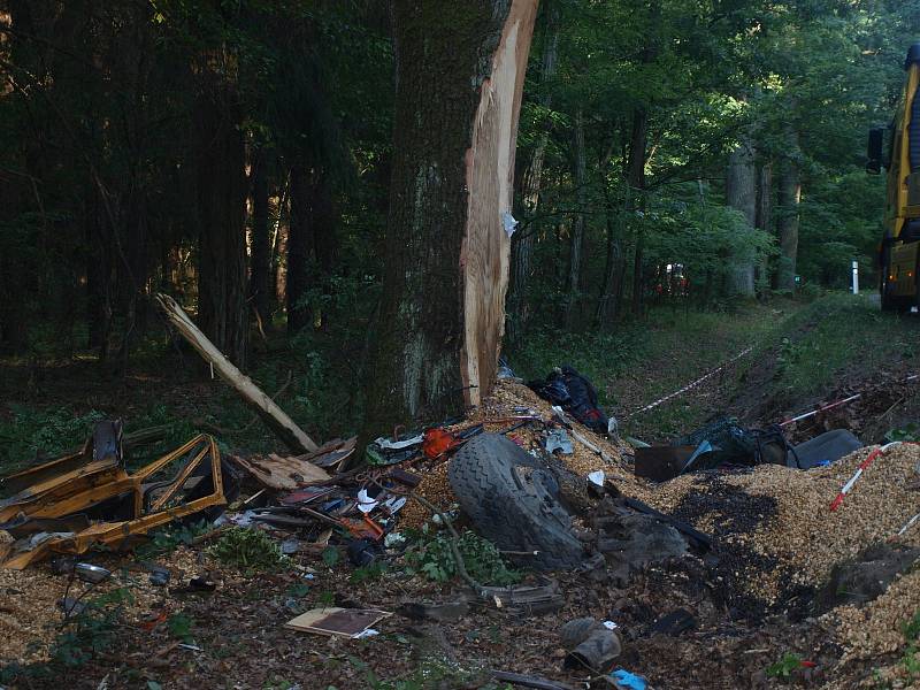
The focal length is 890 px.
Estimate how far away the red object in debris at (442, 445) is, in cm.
709.0
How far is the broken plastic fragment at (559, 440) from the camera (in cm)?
748.4
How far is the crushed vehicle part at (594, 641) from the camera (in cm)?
460.5
